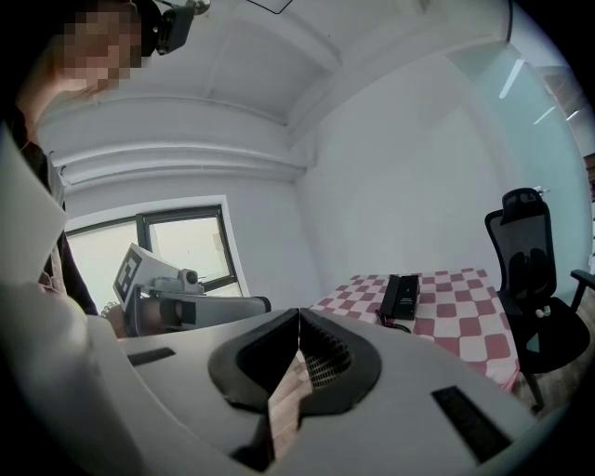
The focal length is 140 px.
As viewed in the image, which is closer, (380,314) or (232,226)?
(380,314)

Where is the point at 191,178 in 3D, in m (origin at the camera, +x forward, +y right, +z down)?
(1.151, -1.073, -0.609)

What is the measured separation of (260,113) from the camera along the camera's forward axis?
5.625ft

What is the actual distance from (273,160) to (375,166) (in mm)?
1075

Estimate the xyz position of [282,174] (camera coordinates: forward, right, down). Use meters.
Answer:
(1.774, -0.223, -0.859)

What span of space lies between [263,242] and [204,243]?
0.697 m

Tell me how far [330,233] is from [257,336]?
1.732 m

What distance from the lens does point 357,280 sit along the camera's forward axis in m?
0.891

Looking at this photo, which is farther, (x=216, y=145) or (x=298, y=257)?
(x=298, y=257)

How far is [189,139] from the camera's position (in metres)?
0.782

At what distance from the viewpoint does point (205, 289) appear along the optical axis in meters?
1.323

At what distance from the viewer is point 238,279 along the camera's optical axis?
1.502 m

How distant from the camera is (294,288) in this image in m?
1.695

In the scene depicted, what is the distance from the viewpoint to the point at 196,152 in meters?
0.927

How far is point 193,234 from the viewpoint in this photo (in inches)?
53.78

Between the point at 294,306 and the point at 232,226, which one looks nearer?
the point at 232,226

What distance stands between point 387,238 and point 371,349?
4.819 ft
